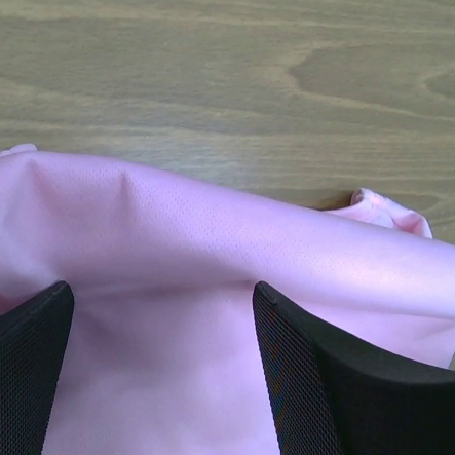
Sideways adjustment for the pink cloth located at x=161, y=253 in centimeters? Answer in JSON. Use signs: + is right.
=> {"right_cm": 0.1}
